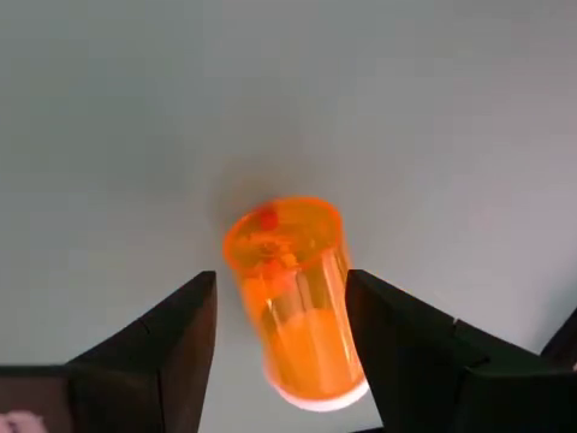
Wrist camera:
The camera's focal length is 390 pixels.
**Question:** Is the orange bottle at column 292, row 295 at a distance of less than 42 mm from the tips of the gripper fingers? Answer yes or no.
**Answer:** yes

